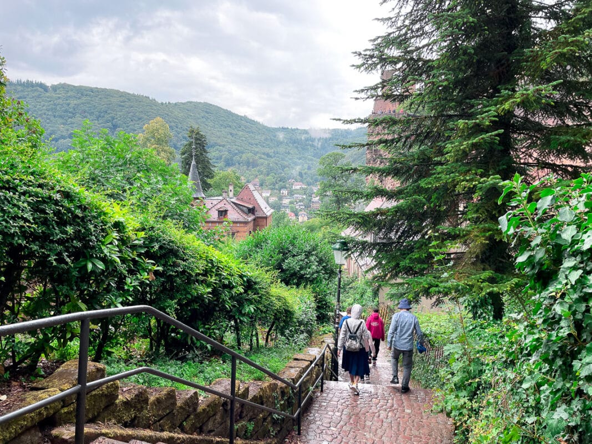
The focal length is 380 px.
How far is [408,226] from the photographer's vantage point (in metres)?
8.80

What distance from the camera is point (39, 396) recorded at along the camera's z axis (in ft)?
6.57

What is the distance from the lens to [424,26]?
831 cm

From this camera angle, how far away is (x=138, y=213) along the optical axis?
5.35 metres

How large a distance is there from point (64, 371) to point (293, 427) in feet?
12.6

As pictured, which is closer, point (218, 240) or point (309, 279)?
point (218, 240)

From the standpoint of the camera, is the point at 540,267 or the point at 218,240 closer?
the point at 540,267

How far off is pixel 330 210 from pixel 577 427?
687 cm

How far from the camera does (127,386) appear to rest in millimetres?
2879

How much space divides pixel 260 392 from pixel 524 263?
2.99 m

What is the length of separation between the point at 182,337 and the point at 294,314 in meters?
3.96

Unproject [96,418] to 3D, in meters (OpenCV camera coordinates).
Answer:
(-1.20, 1.19, 2.31)

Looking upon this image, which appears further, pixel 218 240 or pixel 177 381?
pixel 218 240

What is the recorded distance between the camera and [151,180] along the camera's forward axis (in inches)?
306

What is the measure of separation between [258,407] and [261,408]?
17 centimetres

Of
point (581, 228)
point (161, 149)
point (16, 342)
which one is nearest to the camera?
point (581, 228)

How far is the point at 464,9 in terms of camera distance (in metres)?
6.45

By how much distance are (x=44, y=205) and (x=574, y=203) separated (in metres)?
3.59

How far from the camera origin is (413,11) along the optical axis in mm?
8352

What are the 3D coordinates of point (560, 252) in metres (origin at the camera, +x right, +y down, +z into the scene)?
(1.51, 0.17, 2.19)

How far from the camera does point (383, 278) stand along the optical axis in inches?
341

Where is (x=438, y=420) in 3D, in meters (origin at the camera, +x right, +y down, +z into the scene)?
(2.25, 3.14, 6.04)

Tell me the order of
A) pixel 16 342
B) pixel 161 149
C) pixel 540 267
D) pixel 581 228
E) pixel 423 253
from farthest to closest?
pixel 161 149
pixel 423 253
pixel 16 342
pixel 540 267
pixel 581 228
